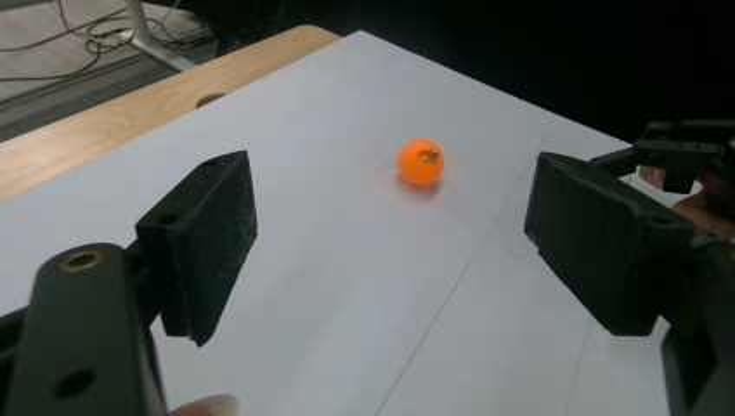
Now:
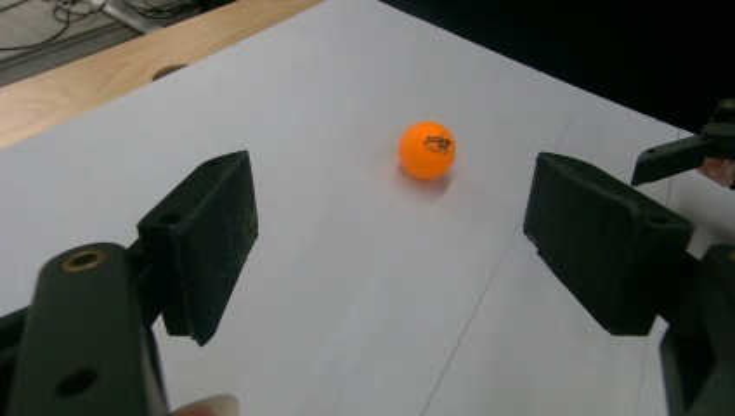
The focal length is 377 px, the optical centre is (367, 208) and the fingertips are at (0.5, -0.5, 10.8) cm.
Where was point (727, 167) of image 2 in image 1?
[655, 172]
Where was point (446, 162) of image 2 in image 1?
[435, 171]
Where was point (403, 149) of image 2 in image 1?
[401, 161]
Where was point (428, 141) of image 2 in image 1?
[420, 154]
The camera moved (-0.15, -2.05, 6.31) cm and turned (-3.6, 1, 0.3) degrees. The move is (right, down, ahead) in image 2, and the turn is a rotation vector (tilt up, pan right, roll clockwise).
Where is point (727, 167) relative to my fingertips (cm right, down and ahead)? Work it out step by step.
In image 1: (655, 172)
Lens distortion: small
Without the rotation = (655, 172) rotated by (3.6, -1, -0.3) degrees = (647, 147)
Shift in x = 647 - 727 = -80 px
Pixels from centre = 647 - 367 = 280 px
Depth = (focal length * move right - pixels from centre * move ahead) / shift = (377 * (-0.15) - 280 * 6.31) / (-80) = (-56.55 - 1766.8) / (-80) = -1823.35 / (-80) = 22.8 cm
Right of the camera ≈ 22.0 cm
Down from the camera ≈ -2.5 cm
From the fingertips = (right, down, depth) - fingertips = (22.0, -2.5, 22.8) - (0.5, -0.5, 10.8) = (21.5, -2.0, 12.0) cm
Would the fingertips close on that exact spot? no
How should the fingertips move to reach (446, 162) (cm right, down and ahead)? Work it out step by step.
In image 1: (435, 171)
Lens distortion: small
Without the rotation = (435, 171) rotated by (3.6, -1, -0.3) degrees = (428, 147)
Shift in x = 428 - 446 = -18 px
Pixels from centre = 428 - 367 = 61 px
Depth = (focal length * move right - pixels from centre * move ahead) / shift = (377 * (-0.15) - 61 * 6.31) / (-18) = (-56.55 - 384.91) / (-18) = -441.46 / (-18) = 24.5 cm
Right of the camera = (x - centre x) * depth / focal length = (446 - 367) * 24.5 / 377 = 5.1 cm
Down from the camera = (y - centre y) * depth / focal length = (162 - 208) * 24.5 / 377 = -3.0 cm
From the fingertips = (right, down, depth) - fingertips = (5.1, -3.0, 24.5) - (0.5, -0.5, 10.8) = (4.6, -2.5, 13.7) cm
Would the fingertips close on that exact spot? no
